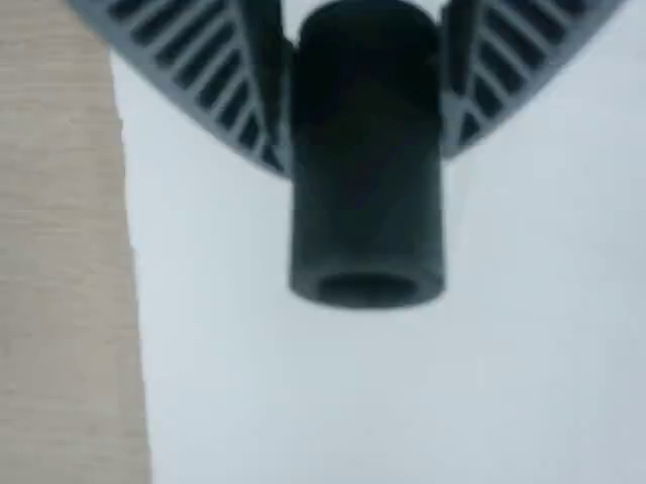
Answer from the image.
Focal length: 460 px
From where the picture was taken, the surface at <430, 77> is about 65mm away.
